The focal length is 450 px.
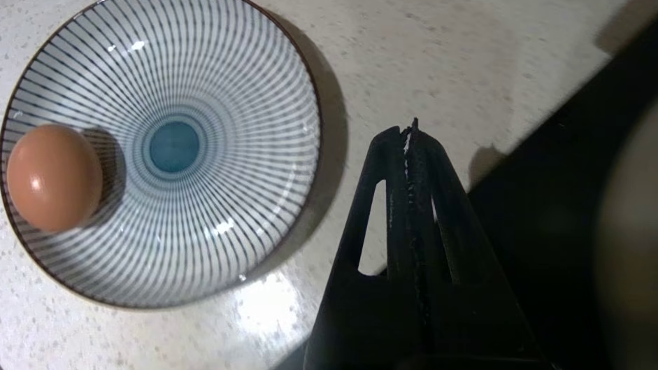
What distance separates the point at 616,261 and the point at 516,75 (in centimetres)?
11.2

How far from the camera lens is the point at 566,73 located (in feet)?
0.788

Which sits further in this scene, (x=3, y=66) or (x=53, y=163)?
(x=3, y=66)

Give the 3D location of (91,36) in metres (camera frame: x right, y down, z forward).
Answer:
(-0.139, -0.087, 0.269)

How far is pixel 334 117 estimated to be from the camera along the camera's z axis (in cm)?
25.8

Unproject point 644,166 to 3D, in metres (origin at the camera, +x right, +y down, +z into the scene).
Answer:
(0.165, -0.010, 0.223)

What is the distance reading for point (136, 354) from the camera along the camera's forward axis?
10.26 inches

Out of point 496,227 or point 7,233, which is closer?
point 496,227

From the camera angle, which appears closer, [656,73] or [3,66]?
[656,73]

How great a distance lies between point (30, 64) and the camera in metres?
0.259

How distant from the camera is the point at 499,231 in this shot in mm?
230

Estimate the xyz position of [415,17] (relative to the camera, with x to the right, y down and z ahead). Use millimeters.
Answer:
(51, -99, 259)

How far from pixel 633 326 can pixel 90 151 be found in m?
0.295

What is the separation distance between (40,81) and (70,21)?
0.039 meters

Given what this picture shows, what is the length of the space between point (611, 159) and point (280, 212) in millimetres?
180

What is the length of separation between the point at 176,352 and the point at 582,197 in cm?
23.4

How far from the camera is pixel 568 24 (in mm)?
244

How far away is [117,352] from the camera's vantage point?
26.2 centimetres

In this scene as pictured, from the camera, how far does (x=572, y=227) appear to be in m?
0.225

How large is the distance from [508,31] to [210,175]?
19.0 centimetres

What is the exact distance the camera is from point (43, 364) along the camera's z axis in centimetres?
26.8
